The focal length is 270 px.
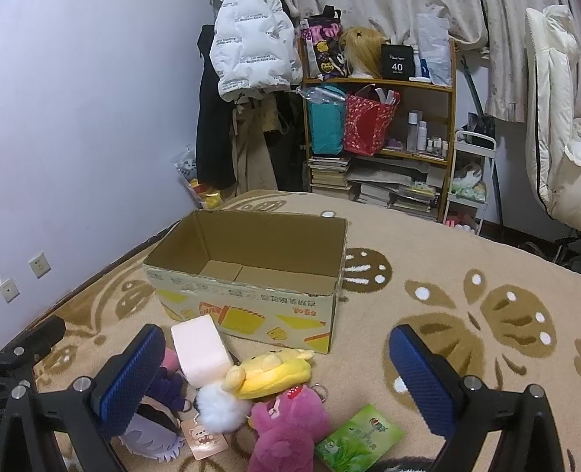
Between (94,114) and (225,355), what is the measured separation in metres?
1.22

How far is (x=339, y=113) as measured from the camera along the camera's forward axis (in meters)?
1.07

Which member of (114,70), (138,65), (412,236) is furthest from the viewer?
(138,65)

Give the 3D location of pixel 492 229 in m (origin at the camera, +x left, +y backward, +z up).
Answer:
(-1.137, -1.189, 0.050)

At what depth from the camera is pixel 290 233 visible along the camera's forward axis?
39.7 centimetres

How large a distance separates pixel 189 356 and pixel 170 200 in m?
1.29

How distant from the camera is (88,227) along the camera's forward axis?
3.222 feet

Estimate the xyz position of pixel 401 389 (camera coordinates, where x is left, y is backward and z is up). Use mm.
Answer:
(-133, -256, -177)

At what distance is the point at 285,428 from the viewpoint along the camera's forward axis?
0.651 ft

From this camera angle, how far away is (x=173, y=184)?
1.34 m

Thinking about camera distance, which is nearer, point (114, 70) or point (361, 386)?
point (361, 386)

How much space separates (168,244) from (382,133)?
1.00 meters

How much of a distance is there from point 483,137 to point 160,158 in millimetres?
1507

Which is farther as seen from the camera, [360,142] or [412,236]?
[360,142]

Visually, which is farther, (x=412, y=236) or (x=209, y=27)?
(x=209, y=27)

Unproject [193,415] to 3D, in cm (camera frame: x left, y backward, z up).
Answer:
(11.0, -24.1, -20.6)

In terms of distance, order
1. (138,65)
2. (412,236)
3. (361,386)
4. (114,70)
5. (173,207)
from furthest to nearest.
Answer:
(173,207) > (138,65) > (114,70) > (412,236) > (361,386)

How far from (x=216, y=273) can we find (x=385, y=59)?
43.47 inches

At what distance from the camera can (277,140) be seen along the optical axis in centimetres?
131.7

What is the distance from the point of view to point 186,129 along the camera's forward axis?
1.30 m

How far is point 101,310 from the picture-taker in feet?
1.28

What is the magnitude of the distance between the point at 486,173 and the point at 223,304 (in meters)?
1.40

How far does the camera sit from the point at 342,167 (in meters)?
1.23
